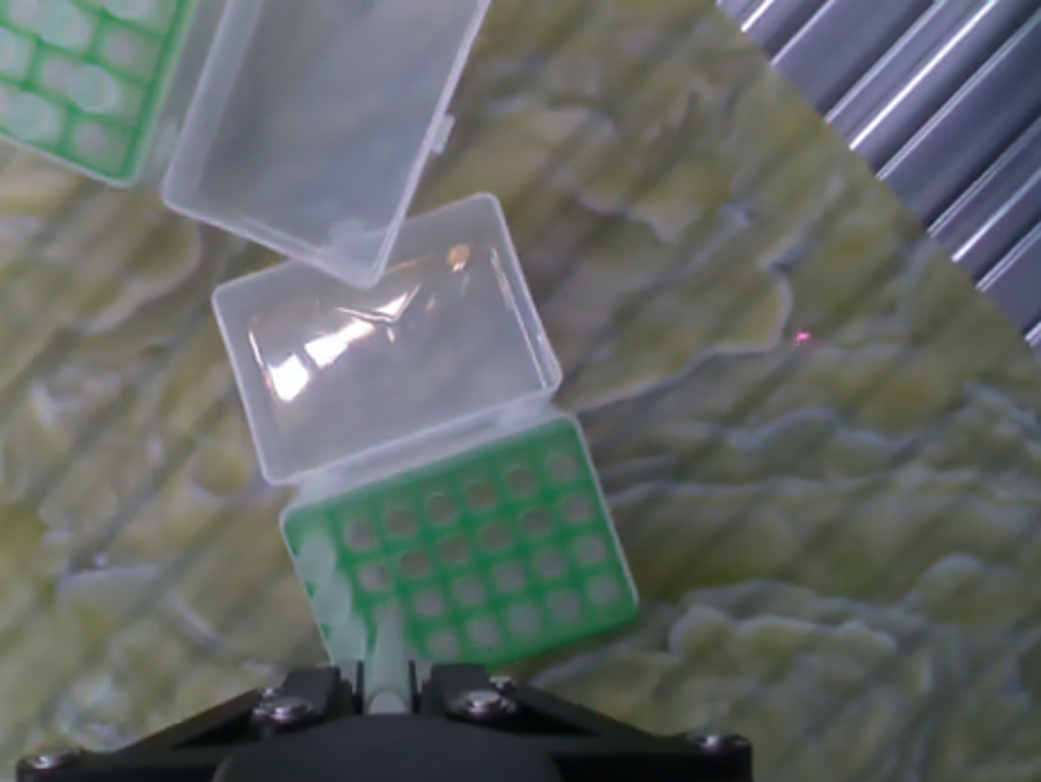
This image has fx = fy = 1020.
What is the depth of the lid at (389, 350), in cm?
51.5
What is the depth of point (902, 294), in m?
0.520
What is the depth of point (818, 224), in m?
0.513
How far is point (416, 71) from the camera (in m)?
0.493
